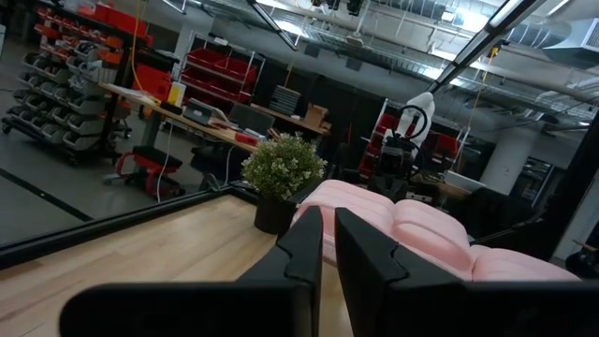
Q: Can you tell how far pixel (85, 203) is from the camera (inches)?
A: That's 84.4 in.
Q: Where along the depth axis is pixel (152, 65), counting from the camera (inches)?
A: Depth: 107.6 in.
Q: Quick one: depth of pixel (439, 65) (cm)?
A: The depth is 441.5 cm.
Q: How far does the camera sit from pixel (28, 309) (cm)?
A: 29.0 cm.
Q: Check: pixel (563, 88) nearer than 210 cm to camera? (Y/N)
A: N.
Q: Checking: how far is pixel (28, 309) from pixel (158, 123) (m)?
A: They're about 2.759 m apart.
